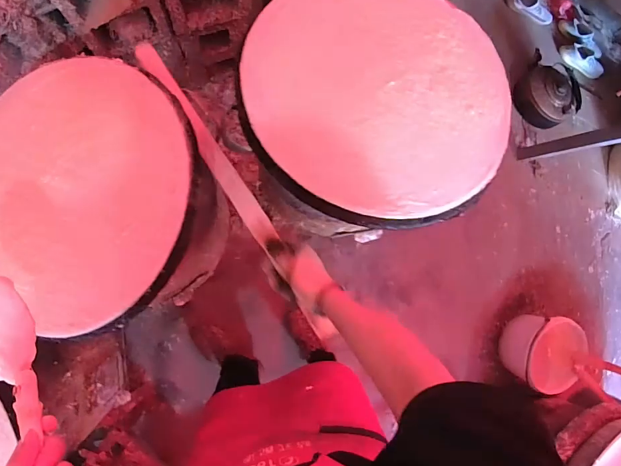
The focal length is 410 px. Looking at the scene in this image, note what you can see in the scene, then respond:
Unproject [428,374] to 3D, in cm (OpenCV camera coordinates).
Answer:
(11.5, 13.3, 36.5)

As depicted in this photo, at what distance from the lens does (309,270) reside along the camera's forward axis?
0.575 metres

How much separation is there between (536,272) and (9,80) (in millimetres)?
1792

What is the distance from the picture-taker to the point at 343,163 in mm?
499

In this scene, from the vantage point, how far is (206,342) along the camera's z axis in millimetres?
1220

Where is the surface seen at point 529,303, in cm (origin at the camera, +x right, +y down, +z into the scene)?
(87.3, 25.4, 143.9)

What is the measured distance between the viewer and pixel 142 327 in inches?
48.09

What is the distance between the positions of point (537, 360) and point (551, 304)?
0.392m

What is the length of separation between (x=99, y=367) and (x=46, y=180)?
0.497 metres

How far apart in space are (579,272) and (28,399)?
1832mm

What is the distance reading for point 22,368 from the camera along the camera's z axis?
0.923 ft

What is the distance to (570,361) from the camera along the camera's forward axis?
1190 mm

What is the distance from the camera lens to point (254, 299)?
1282 millimetres

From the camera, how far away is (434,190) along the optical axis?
1.674 ft

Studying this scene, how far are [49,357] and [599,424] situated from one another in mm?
1324

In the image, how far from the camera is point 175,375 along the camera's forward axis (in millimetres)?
1213

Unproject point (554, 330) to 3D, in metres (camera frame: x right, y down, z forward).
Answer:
(0.818, 0.298, 1.158)
